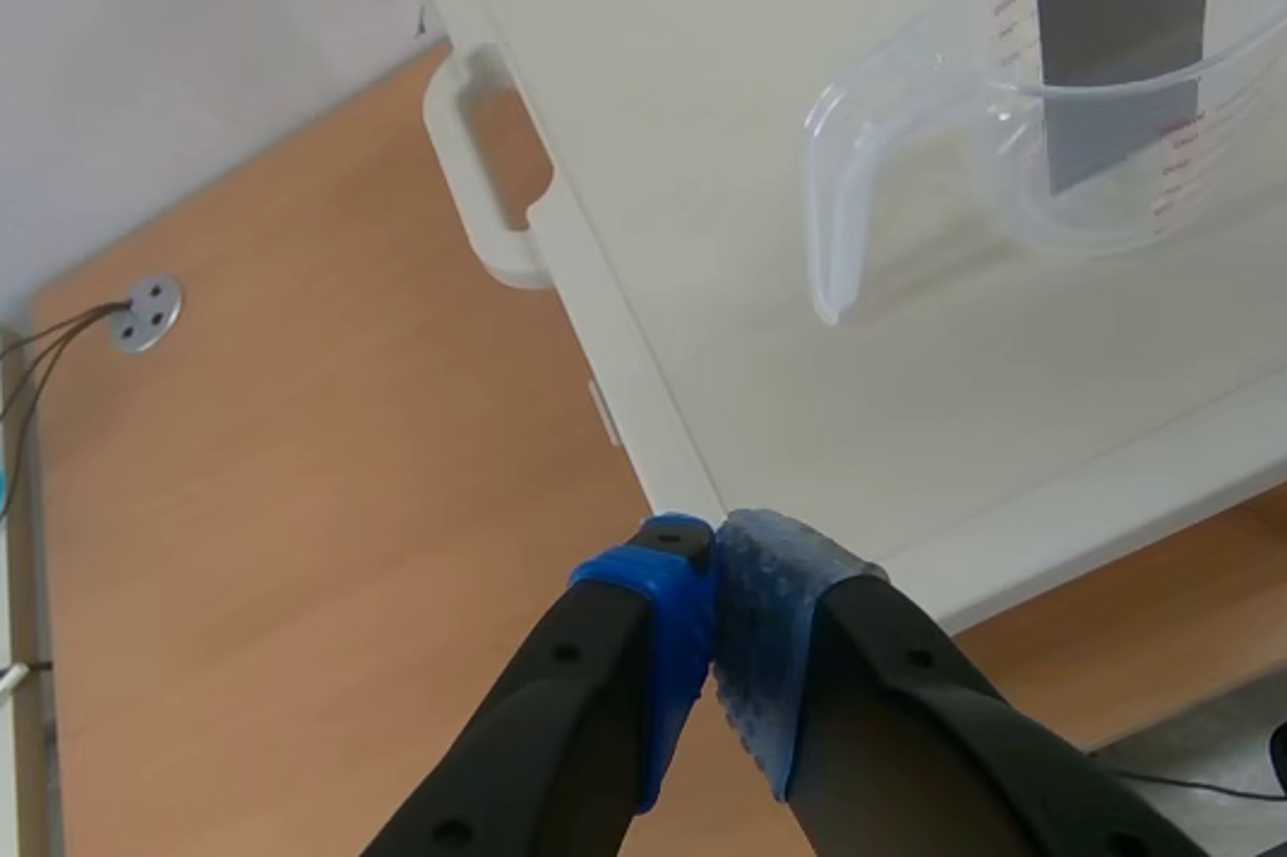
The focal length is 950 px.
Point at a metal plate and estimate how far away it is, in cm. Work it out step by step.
Location: (154, 298)
Opposite edges: (115, 345), (179, 281)
Apparent size = √((179 − 115)² + (345 − 281)²) = 91 px
True size ≈ 7.5 cm
Depth = focal length × true size / apparent size = 950 × 7.5 / 91 = 78.3 cm
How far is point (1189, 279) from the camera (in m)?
0.281
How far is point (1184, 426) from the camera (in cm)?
26.6
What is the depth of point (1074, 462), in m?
0.273
